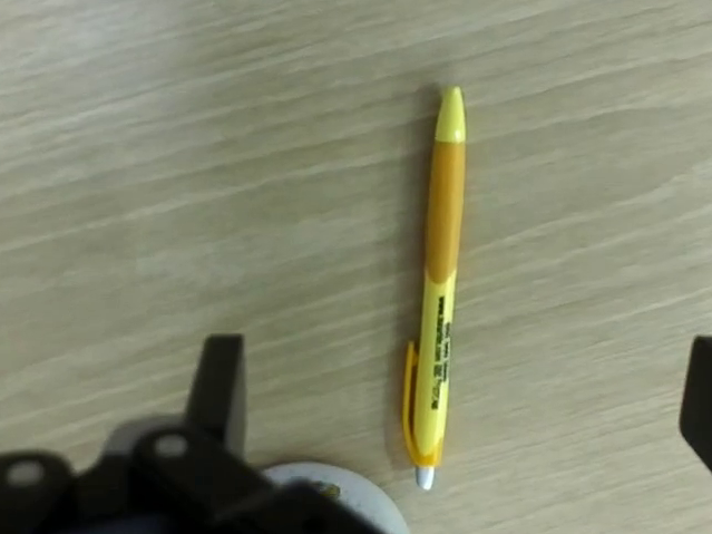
Where along the depth axis is the point at (x=445, y=279), counting from the camera?
The range from the camera to the point at (x=445, y=279) is 0.258 m.
Find the distance between the point at (x=256, y=409) and the camera.
Relative to the camera, the point at (x=256, y=409) sits at a depth of 0.276 m.
Kindly provide the distance between the point at (x=78, y=508) and the clip seen at (x=407, y=403).
A straight line from the point at (x=78, y=508) to the clip seen at (x=407, y=403) would be 0.179 m long.
what depth is the clip seen at (x=407, y=403) at
The image puts the clip seen at (x=407, y=403) at a depth of 0.277 m.
